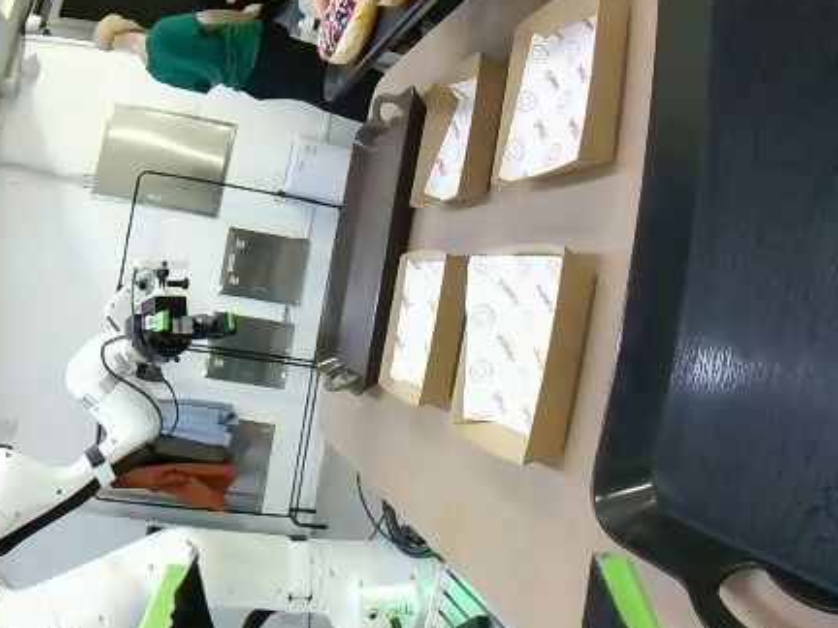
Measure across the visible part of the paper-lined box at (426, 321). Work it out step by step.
True size ~ 14.7 cm
Endpoints: (412, 404), (438, 253)
Size in pixels = sqrt((438 - 412)**2 + (404 - 253)**2) = 153 px
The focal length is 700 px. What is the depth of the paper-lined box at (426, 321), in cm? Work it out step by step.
Distance = focal length * true size / size in pixels = 700 * 14.7 / 153 = 67.3 cm
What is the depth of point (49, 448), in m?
3.82
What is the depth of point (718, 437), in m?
0.31
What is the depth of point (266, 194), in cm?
405.7
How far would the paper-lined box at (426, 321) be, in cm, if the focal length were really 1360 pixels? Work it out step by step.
Distance = focal length * true size / size in pixels = 1360 * 14.7 / 153 = 130.7 cm
